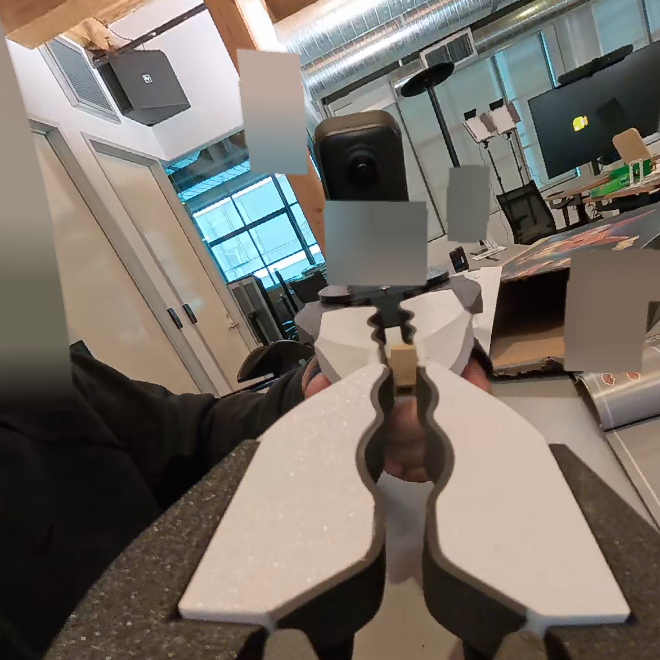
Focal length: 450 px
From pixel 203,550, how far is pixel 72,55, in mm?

Somewhere around 4699 millimeters.

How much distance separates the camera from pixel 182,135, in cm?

465.7 centimeters.

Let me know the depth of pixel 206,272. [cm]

I'd estimate 459.2 centimeters.

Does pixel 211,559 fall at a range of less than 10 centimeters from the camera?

yes

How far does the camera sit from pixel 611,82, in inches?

190.0 inches.

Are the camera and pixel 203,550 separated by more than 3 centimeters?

yes

